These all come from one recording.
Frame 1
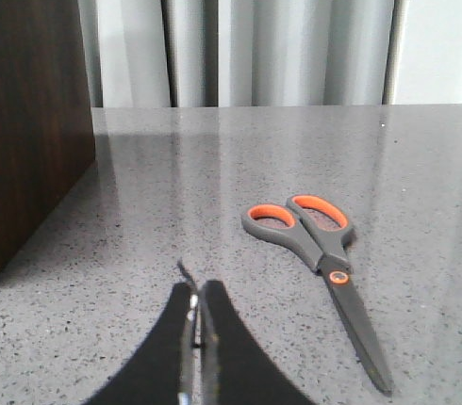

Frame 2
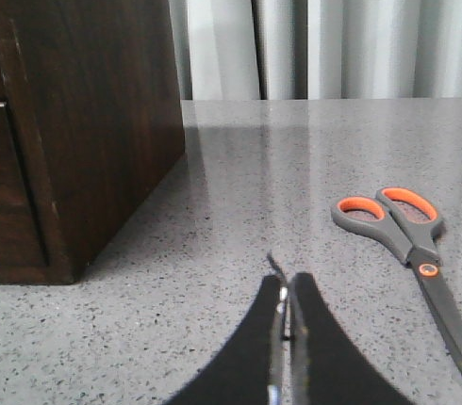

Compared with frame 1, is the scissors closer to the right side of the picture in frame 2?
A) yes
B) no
A)
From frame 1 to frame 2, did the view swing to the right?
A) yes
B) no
B)
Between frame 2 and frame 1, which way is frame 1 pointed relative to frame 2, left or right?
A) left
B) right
B)
